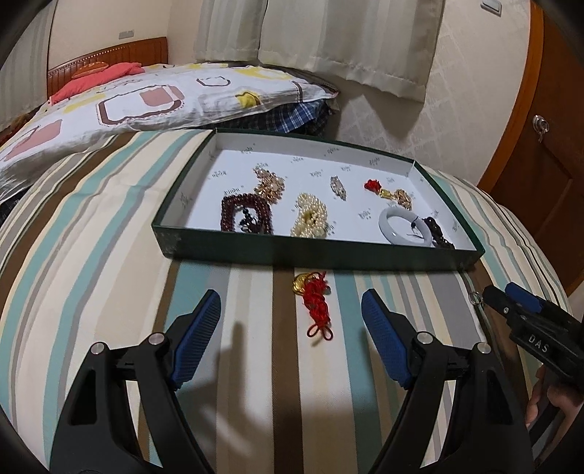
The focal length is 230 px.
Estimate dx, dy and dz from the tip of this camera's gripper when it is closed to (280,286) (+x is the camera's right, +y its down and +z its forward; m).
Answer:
(-0.008, 0.003, 0.035)

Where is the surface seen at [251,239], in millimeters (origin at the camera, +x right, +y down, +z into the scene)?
(-28, 3, 152)

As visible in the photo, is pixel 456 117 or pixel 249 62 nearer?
pixel 456 117

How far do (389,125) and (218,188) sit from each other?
846 millimetres

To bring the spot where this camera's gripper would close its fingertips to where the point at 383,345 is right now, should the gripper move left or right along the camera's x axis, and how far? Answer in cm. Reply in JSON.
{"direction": "right", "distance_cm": 4.0}

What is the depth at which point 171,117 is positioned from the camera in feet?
1.52

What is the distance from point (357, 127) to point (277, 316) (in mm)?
975

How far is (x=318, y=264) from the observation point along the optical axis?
0.18 meters

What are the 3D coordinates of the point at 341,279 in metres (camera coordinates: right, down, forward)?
(0.041, 0.036, 0.179)

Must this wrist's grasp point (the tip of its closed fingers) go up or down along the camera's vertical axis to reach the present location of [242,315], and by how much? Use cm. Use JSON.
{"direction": "down", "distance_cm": 2.0}

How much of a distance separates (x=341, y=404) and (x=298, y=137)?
31.9cm

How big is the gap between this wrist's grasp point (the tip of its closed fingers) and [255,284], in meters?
0.04

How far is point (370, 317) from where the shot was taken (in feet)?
0.34

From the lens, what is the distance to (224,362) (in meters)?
0.12

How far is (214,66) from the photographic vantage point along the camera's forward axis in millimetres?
1002

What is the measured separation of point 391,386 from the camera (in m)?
0.12

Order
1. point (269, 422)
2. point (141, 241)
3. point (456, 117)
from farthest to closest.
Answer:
point (456, 117), point (141, 241), point (269, 422)

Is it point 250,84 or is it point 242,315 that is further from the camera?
point 250,84

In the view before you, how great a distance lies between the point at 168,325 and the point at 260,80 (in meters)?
0.86

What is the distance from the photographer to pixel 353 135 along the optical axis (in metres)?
0.93

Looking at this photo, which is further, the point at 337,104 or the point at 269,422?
the point at 337,104

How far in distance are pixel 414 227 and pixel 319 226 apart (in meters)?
0.13

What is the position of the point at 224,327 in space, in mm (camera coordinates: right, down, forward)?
(-44, 61, 135)

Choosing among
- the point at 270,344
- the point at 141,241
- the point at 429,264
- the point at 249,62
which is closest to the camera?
the point at 270,344

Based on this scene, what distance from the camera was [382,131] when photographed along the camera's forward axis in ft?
2.73

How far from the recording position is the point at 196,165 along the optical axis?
0.23m

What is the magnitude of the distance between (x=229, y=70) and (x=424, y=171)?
0.89m
